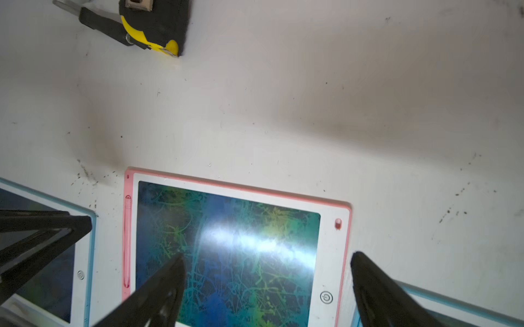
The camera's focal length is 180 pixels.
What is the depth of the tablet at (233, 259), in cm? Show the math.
True size ≈ 27.9 cm
Edges: (123, 242), (343, 276)
Size in the image = sqrt((343 - 123)^2 + (276 - 242)^2) = 223 px
Distance = focal length * true size / size in the image = 180 * 27.9 / 223 = 22.5 cm
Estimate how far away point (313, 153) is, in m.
0.192
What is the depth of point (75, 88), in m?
0.255
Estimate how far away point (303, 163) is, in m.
0.195
